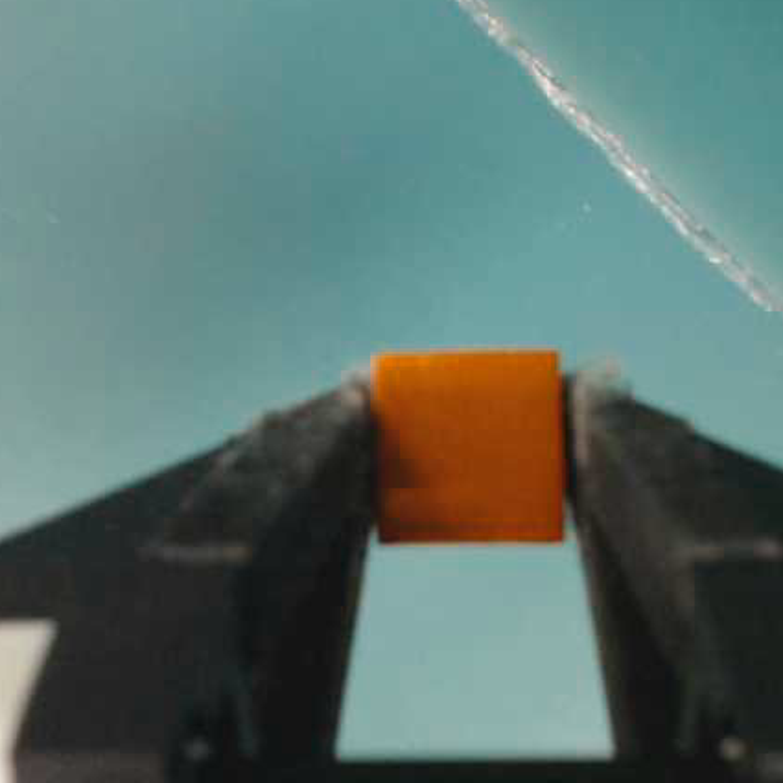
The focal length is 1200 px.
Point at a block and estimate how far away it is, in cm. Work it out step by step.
Location: (467, 444)
Opposite edges: (467, 350), (471, 543)
Span in pixels = √((471 − 467)² + (543 − 350)²) = 193 px
True span ≈ 2.3 cm
Depth = focal length × true span ÷ span in pixels = 1200 × 2.3 ÷ 193 = 14.3 cm
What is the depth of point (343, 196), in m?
0.31
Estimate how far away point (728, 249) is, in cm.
30.7
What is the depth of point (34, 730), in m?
0.08
